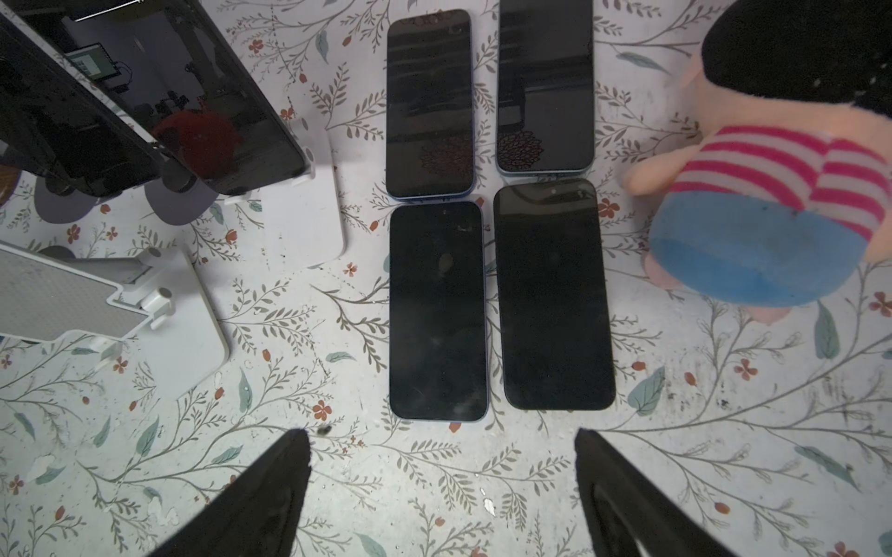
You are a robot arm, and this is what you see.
Input: A gripper starting at the camera moves straight at a fixed speed. Which of the blue-edged phone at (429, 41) or the plush takes more time to reach?
Options: the blue-edged phone | the plush
Output: the blue-edged phone
Input: After turning the picture upside down, would the plush end up nearer the top edge than the blue-edged phone?
Options: yes | no
Output: yes
Input: Counting sideways only, which of the blue-edged phone or the plush sits farther from the right side of the frame?
Options: the blue-edged phone | the plush
Output: the blue-edged phone
Input: If the camera were focused on the blue-edged phone, would switching to the plush mean focusing nearer?
Options: yes | no
Output: yes
Input: Want the plush closer to the image centre? Push it from which side, left or right?
Options: left | right
Output: right
